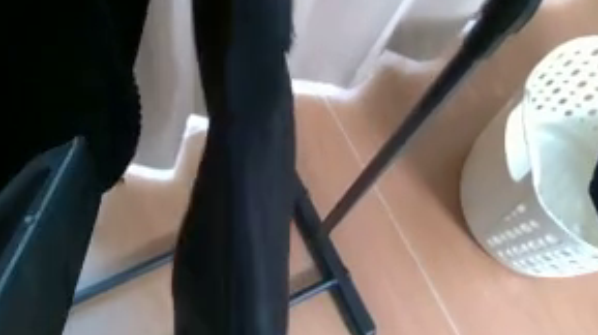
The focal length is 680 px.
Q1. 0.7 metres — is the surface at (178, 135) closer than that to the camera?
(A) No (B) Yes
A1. (A)

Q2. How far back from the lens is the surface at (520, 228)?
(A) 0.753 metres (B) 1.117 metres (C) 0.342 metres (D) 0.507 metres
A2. (B)

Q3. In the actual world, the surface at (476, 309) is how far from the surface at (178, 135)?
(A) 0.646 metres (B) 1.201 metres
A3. (A)

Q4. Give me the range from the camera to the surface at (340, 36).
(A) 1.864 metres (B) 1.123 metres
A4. (B)

